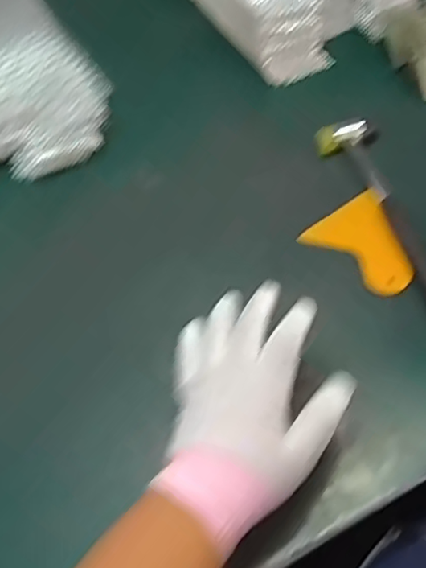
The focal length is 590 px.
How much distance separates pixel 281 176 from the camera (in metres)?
0.565

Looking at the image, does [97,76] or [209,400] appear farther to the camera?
[97,76]

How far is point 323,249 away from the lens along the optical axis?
0.514 meters

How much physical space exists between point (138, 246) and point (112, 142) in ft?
0.354

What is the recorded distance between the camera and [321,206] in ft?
1.820

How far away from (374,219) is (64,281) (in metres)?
0.305

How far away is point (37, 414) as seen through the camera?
54.6cm

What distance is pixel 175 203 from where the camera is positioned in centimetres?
59.3

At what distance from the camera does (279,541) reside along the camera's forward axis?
0.399 metres

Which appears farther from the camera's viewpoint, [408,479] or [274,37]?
[274,37]

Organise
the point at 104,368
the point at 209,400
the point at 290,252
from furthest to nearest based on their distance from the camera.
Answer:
the point at 104,368, the point at 290,252, the point at 209,400

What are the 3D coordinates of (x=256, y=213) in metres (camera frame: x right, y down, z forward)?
(0.044, -0.069, 0.576)

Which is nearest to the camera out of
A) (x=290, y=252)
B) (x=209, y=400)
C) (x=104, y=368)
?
(x=209, y=400)

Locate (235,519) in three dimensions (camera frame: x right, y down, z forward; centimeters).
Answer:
(1.3, 13.4, 33.5)

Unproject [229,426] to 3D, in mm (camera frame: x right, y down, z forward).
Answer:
(11, 87, 357)

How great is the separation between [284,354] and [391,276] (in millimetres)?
154

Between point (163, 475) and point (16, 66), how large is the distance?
0.468 m

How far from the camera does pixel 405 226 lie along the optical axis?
50.4 cm

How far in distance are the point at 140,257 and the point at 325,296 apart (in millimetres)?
205

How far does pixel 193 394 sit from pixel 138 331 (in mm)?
213

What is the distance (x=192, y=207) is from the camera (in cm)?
59.0

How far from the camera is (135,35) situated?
0.716 m
